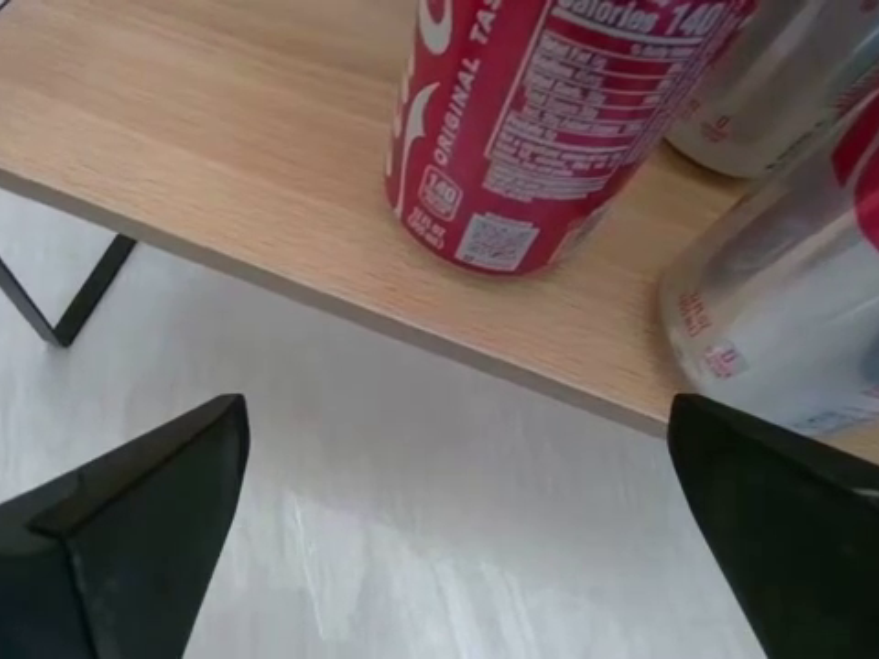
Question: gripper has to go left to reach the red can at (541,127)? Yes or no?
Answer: No

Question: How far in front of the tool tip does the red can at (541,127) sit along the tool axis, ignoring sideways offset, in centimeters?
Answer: About 3.5 centimeters.

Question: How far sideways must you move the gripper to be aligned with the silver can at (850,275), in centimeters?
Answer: Approximately 7.9 centimeters right.

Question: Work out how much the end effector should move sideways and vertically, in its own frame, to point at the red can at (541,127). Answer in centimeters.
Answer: Go 1.7 centimeters right and 5.2 centimeters up.

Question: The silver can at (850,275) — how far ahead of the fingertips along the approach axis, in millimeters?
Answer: I'd say 20 millimeters.

